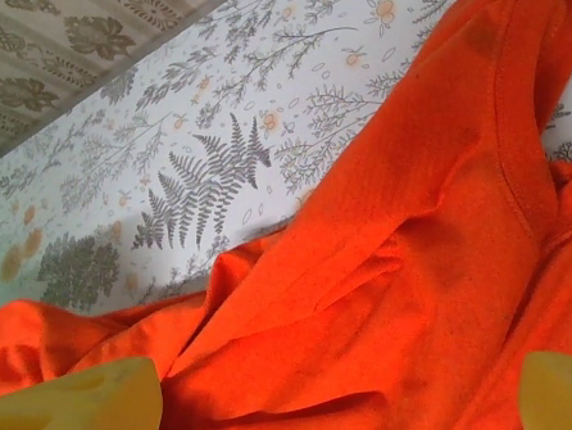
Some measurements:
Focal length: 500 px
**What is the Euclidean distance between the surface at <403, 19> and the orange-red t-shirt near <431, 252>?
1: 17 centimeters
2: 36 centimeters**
1

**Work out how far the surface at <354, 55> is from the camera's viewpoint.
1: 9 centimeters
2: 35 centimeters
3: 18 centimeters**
2

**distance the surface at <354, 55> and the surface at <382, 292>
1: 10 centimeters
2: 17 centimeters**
2

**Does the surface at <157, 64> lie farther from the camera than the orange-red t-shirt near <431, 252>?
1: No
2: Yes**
2

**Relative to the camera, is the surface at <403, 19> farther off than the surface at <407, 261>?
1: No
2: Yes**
2

